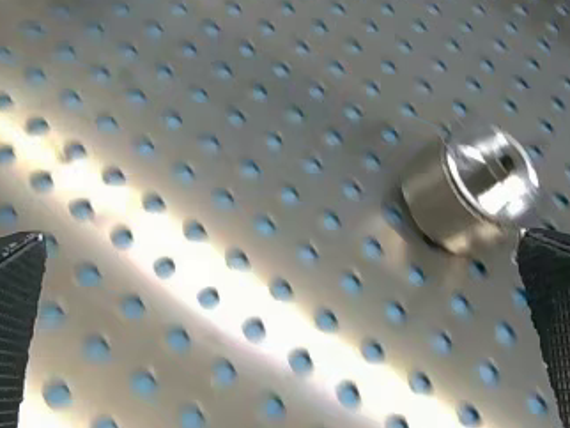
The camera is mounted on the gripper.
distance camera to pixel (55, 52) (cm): 25.1
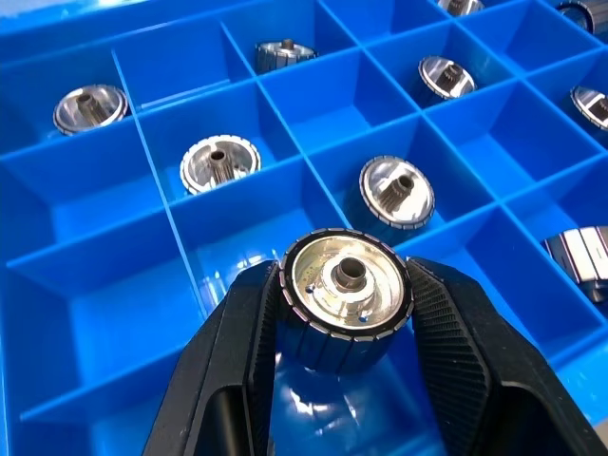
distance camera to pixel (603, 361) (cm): 10.0
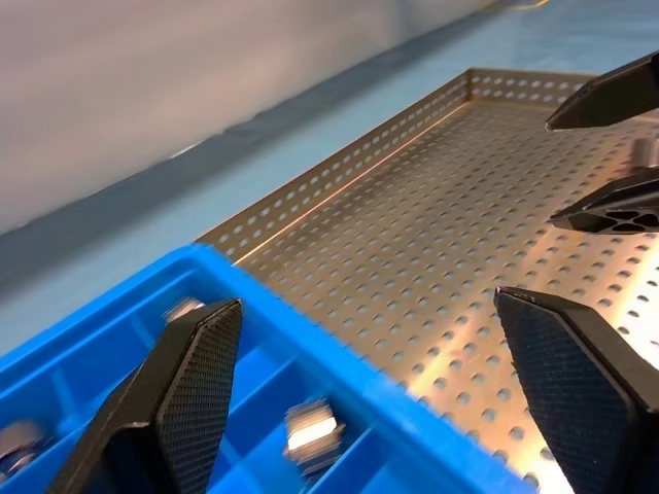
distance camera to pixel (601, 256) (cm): 27.8
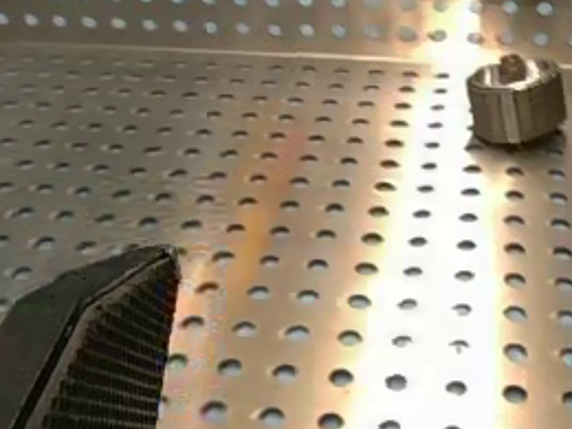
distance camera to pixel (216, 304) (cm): 25.3
